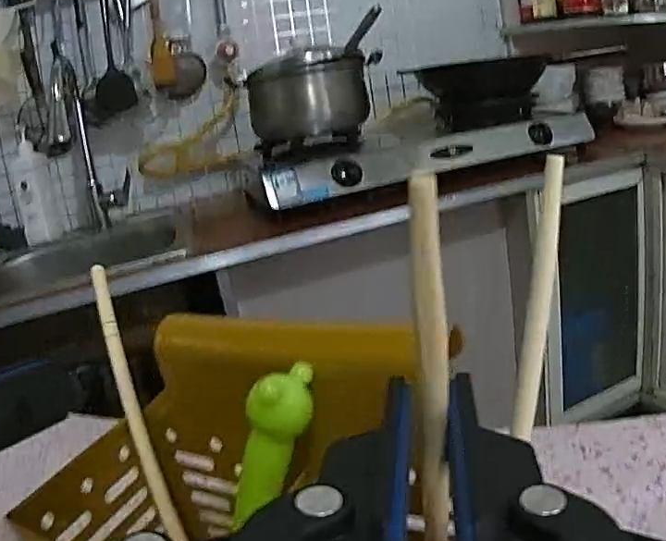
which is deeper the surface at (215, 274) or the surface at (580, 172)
Depth comparison of the surface at (215, 274) and the surface at (580, 172): the farther is the surface at (580, 172).

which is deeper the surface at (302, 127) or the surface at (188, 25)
Depth comparison of the surface at (302, 127) and the surface at (188, 25): the farther is the surface at (188, 25).

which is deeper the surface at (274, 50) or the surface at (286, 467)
Depth comparison of the surface at (274, 50) and the surface at (286, 467): the farther is the surface at (274, 50).

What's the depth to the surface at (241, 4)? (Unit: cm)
Relative to the camera, the surface at (241, 4) sits at a depth of 132.7 cm.

